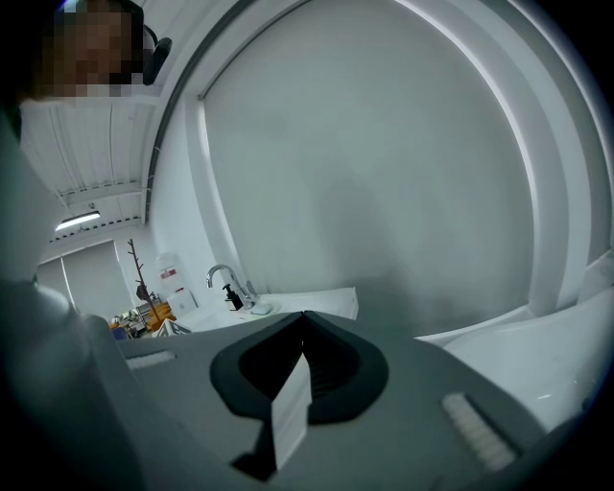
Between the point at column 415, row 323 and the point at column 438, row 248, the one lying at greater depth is the point at column 415, row 323.
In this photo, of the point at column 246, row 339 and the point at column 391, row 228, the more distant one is the point at column 391, row 228.
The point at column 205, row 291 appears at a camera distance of 114.3cm.
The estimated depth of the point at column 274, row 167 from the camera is 63.2cm.
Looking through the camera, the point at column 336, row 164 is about 51.8cm away.
